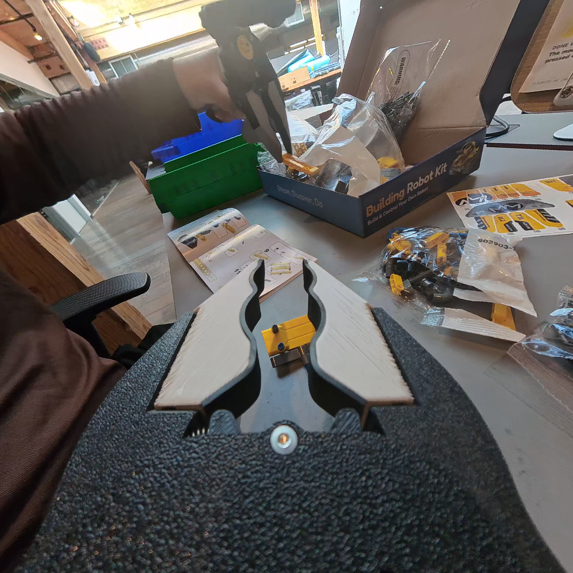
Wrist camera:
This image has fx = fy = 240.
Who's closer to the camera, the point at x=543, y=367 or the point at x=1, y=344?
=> The point at x=543, y=367
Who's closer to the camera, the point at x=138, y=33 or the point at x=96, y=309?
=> The point at x=96, y=309
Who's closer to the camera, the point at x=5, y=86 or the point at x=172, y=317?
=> The point at x=172, y=317
